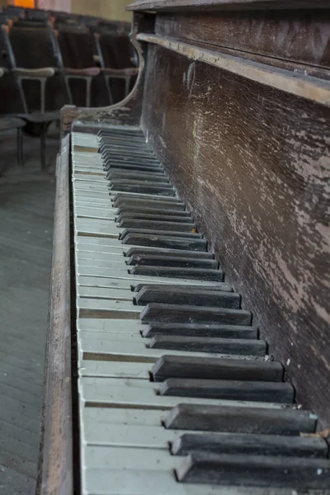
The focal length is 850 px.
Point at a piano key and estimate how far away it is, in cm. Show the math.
Pixel: (145, 396)
Opposite edges: (79, 389), (287, 406)
Apparent size = sqrt((287 - 79)^2 + (406 - 389)^2) = 209 px
Physical size ≈ 13.7 cm
Depth = focal length * physical size / apparent size = 850 * 13.7 / 209 = 55.7 cm
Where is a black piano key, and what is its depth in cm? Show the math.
Pixel: (240, 420)
Opposite edges: (166, 417), (314, 421)
Apparent size = sqrt((314 - 166)^2 + (421 - 417)^2) = 148 px
Physical size ≈ 9.6 cm
Depth = focal length * physical size / apparent size = 850 * 9.6 / 148 = 55.1 cm
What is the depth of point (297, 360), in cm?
56.5
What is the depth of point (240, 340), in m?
0.586
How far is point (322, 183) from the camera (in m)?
0.556
